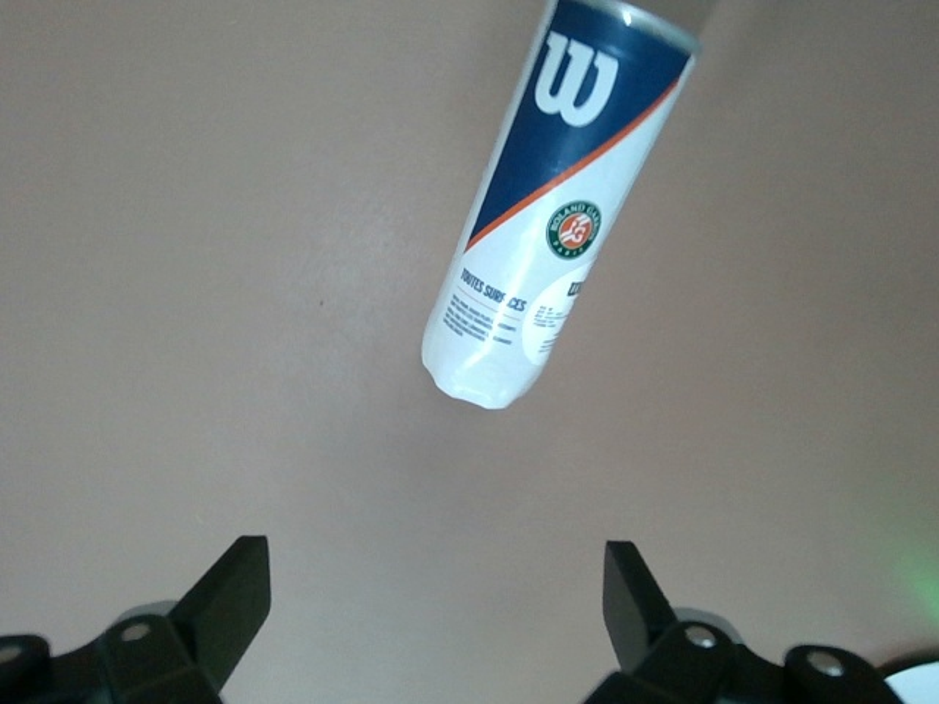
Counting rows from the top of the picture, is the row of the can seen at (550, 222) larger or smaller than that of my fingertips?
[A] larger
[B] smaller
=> B
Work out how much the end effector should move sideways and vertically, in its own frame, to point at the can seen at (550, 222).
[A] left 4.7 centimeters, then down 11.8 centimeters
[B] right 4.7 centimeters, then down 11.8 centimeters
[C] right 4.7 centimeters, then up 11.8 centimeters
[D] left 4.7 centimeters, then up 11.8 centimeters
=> C
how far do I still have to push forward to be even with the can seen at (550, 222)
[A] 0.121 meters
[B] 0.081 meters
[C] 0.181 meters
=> A
